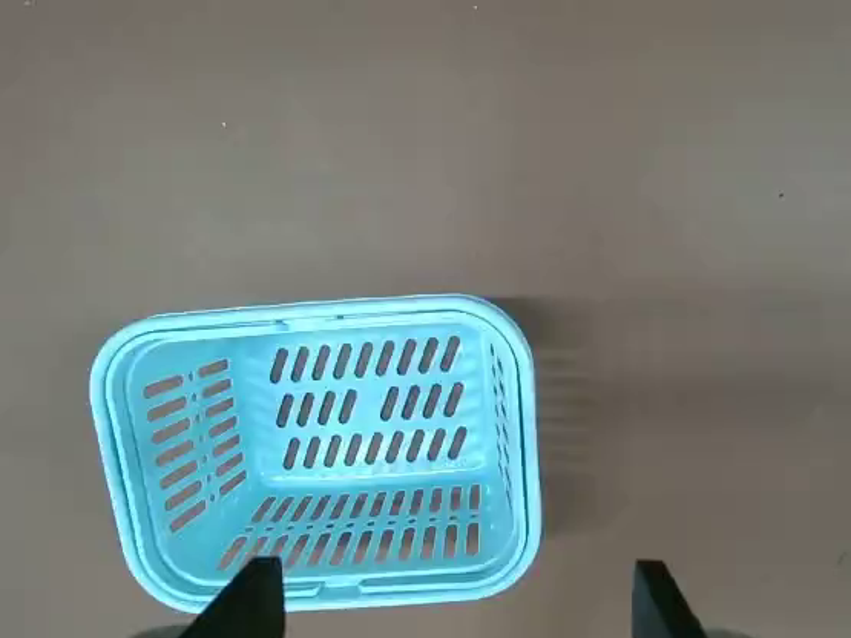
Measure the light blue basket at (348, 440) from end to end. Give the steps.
Actual size ≈ 32.2 cm
Opposite edges: (106, 468), (536, 442)
Apparent size = sqrt((536 - 106)^2 + (468 - 442)^2) = 431 px
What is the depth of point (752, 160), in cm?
56.6
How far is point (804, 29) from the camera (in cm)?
54.2
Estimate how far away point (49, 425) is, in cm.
62.2
